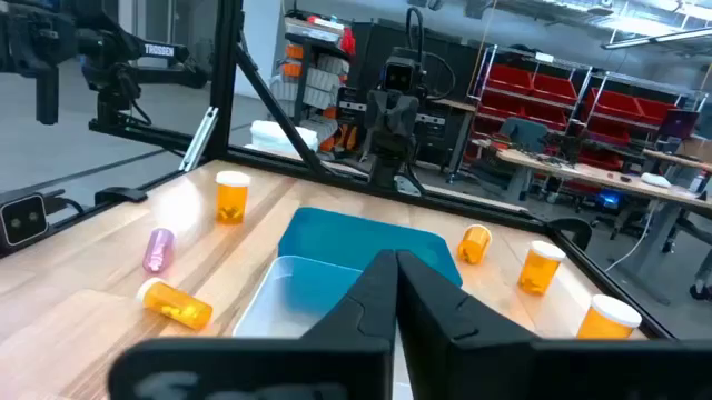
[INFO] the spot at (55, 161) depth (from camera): 2.56 m
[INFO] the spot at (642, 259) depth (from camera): 2.78 m
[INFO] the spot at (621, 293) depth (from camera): 0.52 m
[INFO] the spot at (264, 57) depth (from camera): 4.28 m
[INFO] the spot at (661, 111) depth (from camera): 3.69 m
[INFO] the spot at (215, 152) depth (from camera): 0.75 m
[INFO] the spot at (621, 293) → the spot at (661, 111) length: 4.33 m
